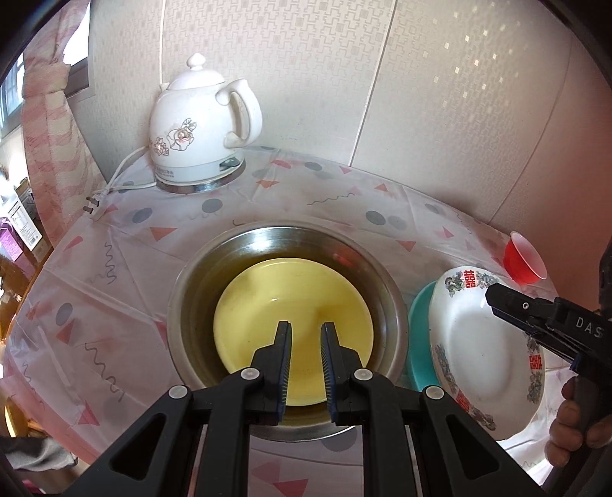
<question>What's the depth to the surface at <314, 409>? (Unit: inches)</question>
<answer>5.1 in</answer>
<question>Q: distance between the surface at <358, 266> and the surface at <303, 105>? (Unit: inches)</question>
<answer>12.1 in</answer>
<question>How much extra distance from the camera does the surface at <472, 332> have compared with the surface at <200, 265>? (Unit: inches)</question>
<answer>1.4 in</answer>
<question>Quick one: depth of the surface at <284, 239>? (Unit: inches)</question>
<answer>8.0 in</answer>
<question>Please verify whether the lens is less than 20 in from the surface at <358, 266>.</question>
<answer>Yes</answer>
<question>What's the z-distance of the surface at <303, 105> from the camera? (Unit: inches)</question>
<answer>13.0 in</answer>
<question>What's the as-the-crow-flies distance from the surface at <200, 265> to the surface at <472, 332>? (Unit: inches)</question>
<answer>10.8 in</answer>
